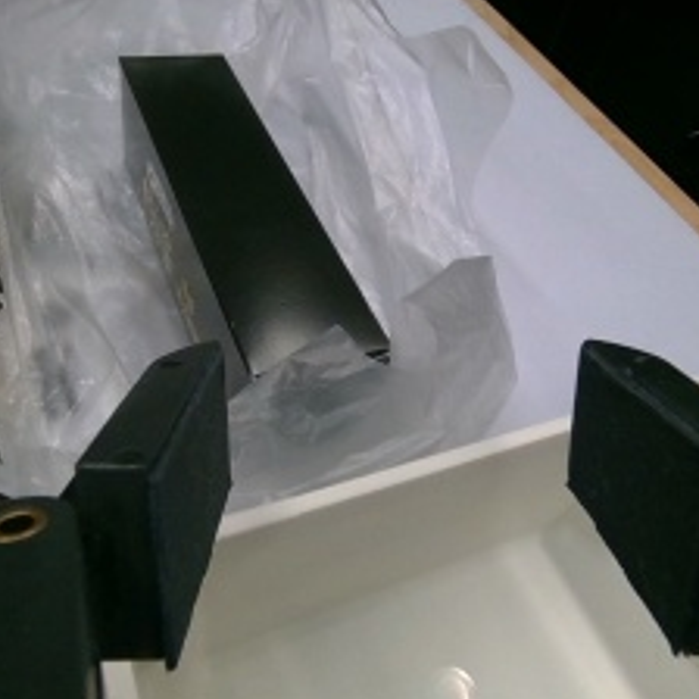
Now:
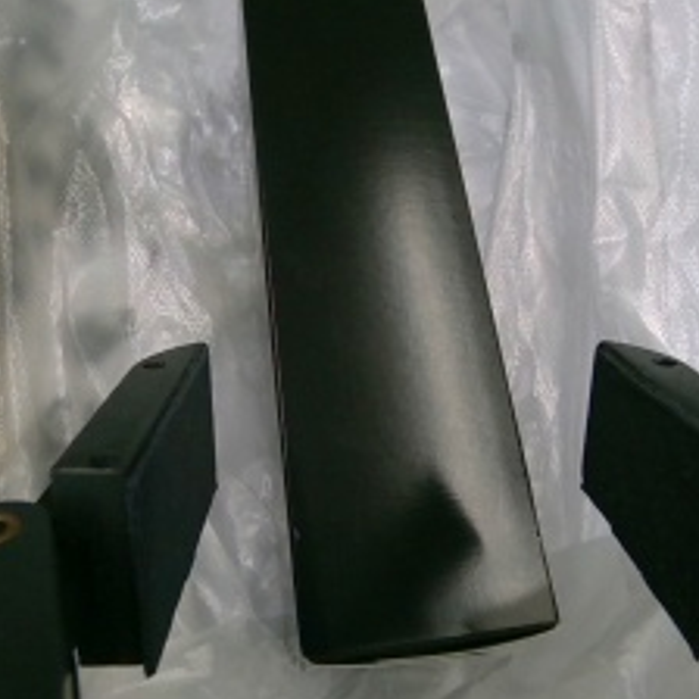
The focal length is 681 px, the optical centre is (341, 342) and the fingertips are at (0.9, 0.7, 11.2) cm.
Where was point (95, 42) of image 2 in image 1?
[31, 140]
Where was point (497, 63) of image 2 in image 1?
[295, 128]
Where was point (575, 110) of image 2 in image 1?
[348, 144]
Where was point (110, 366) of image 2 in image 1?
[75, 328]
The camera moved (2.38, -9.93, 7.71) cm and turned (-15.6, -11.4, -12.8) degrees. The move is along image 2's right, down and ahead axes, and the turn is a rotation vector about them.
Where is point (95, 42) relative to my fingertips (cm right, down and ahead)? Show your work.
Match in image 1: (31, 140)
Lens distortion: small
With the camera's turn undone = (31, 140) rotated by (15.6, 11.4, 12.8) degrees = (228, -120)
Shift in y = -120 − 42 = -162 px
Pixels from centre = -120 − 342 = -462 px
Depth = (focal length × move down − pixels from centre × move ahead) / shift = (681 × (-9.93) − (-462) × 7.71) / (-162) = (-6762.33 − (-3562.02)) / (-162) = -3200.31 / (-162) = 19.8 cm
Right of the camera = (x − centre x) × depth / focal length = (95 − 341) × 19.8 / 681 = -7.2 cm
Down from the camera = (y − centre y) × depth / focal length = (42 − 342) × 19.8 / 681 = -8.7 cm
From the fingertips = (right, down, depth) − fingertips = (-7.2, -8.7, 19.8) − (0.9, 0.7, 11.2) = (-8.1, -9.4, 8.6) cm
Between the fingers? no
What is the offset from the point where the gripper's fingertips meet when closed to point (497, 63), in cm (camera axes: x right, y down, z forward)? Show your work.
Match in image 1: (295, 128)
Lens distortion: small
With the camera's turn undone = (295, 128) rotated by (15.6, 11.4, 12.8) degrees = (513, -95)
Shift in y = -95 − 63 = -158 px
Pixels from centre = -95 − 342 = -437 px
Depth = (focal length × move down − pixels from centre × move ahead) / shift = (681 × (-9.93) − (-437) × 7.71) / (-158) = (-6762.33 − (-3369.27)) / (-158) = -3393.06 / (-158) = 21.5 cm
Right of the camera = (x − centre x) × depth / focal length = (497 − 341) × 21.5 / 681 = 4.9 cm
Down from the camera = (y − centre y) × depth / focal length = (63 − 342) × 21.5 / 681 = -8.8 cm
From the fingertips = (right, down, depth) − fingertips = (4.9, -8.8, 21.5) − (0.9, 0.7, 11.2) = (4.0, -9.5, 10.3) cm
Between the fingers? no
